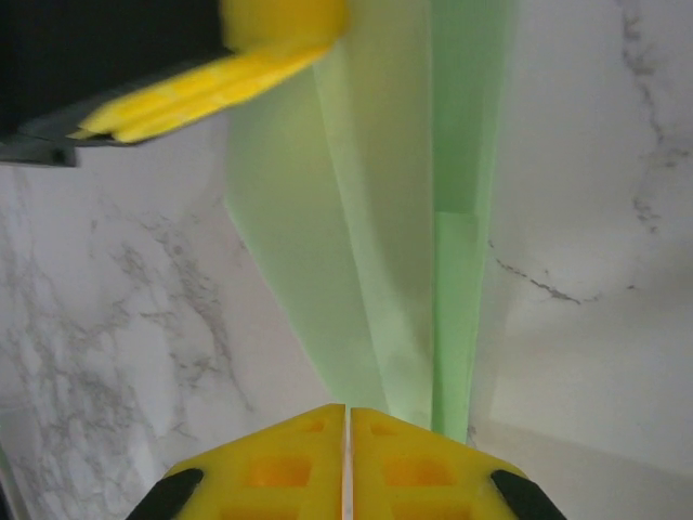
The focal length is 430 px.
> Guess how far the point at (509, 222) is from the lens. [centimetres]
~9.6 cm
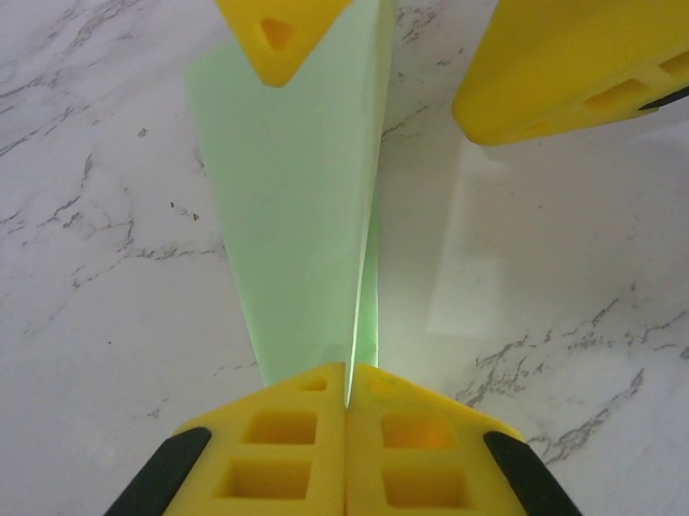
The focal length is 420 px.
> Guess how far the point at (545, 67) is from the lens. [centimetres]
~8.4 cm
